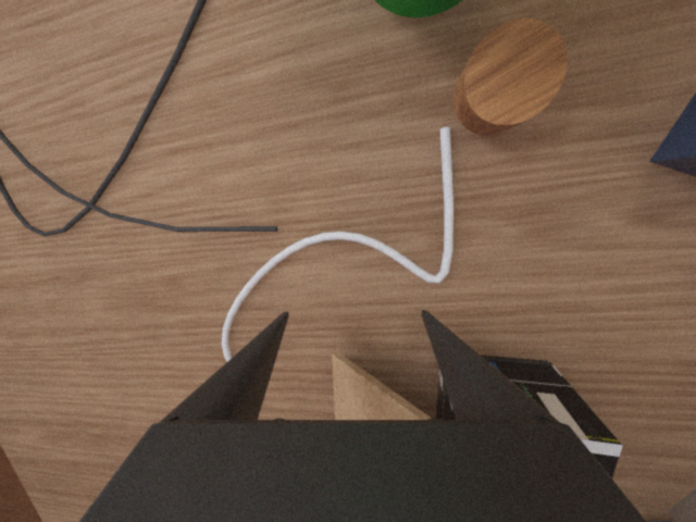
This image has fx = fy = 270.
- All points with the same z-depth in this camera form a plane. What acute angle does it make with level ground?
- Approximately 19 degrees.
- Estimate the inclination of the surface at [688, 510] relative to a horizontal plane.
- Approximately 90 degrees.
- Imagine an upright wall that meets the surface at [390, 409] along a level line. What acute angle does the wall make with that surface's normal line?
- Approximately 39 degrees.
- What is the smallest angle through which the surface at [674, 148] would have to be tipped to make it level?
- Approximately 90 degrees.
